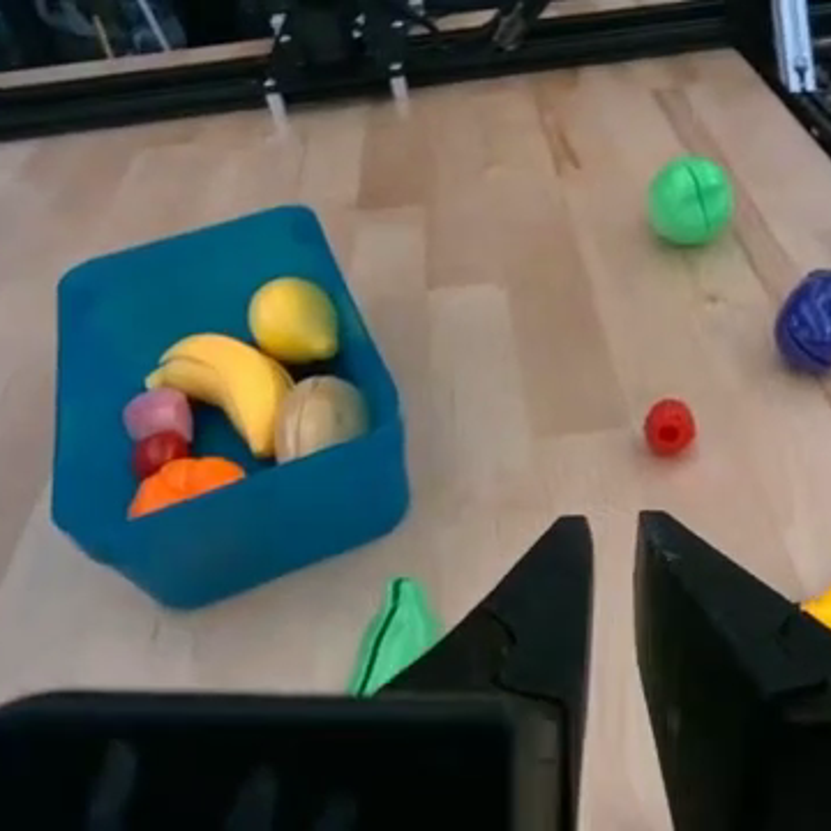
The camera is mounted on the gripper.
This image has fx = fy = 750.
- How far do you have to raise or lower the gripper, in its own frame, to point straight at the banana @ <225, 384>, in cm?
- down 4.5 cm
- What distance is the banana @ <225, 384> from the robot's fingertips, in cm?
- 28.2 cm
